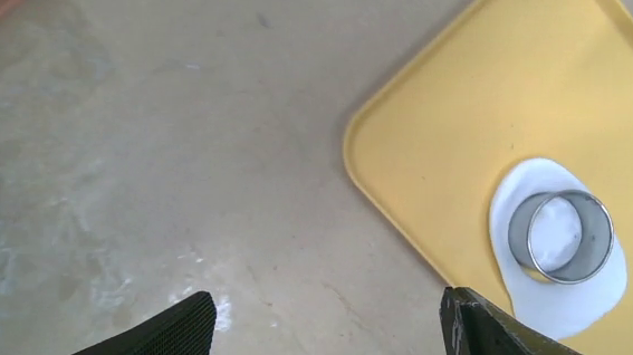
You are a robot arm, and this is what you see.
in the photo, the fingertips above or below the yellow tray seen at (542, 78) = below
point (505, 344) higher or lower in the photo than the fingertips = lower
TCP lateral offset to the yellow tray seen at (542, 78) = 135 millimeters right
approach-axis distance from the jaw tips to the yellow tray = 212 millimeters
